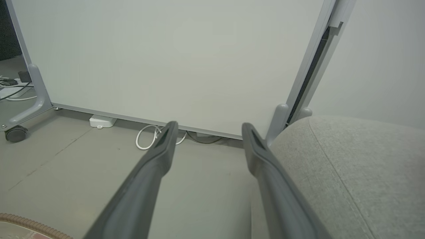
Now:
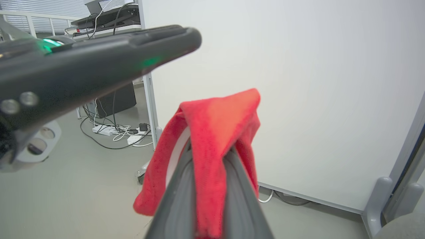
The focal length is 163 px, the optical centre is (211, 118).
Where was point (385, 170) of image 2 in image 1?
[283, 97]
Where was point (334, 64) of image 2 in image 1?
out of view
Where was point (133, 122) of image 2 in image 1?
[12, 72]
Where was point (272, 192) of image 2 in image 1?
[185, 133]
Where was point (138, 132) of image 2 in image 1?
[18, 83]
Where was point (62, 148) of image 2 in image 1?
out of view
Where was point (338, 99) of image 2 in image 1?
[242, 14]
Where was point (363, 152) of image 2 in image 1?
[265, 78]
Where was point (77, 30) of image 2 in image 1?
out of view
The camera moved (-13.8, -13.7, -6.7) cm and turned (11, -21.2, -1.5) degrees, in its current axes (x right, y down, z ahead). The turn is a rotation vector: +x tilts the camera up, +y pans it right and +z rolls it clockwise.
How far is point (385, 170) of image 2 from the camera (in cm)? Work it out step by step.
In image 1: (283, 97)
Lens distortion: too large to triangulate
Depth by eye ≈ 49.3 cm
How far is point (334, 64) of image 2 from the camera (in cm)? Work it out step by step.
In image 1: out of view, so can't triangulate
Depth by eye ≈ 46.7 cm
